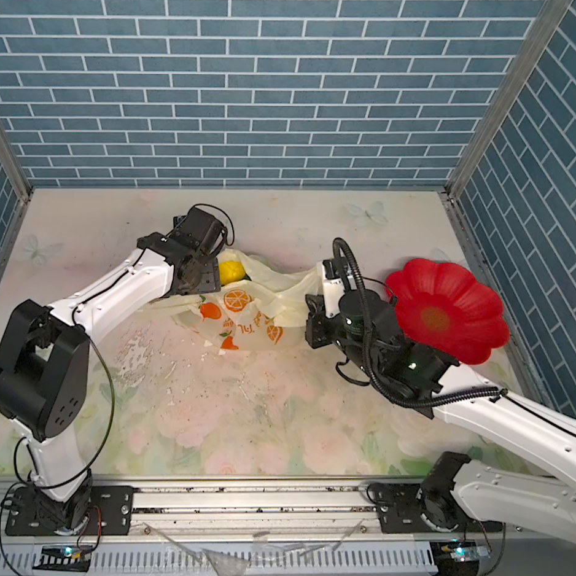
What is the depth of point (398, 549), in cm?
72.0
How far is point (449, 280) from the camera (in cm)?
102.3
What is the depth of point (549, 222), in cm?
91.2
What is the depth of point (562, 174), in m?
0.878
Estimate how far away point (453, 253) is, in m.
1.117
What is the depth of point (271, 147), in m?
1.166
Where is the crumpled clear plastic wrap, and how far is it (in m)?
(220, 561), 0.711 m
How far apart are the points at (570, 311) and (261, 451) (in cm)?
64.3
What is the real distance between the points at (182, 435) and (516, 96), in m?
1.022
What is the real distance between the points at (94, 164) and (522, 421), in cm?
105.5
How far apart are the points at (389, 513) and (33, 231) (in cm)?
98.3
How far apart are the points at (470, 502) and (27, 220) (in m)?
1.087
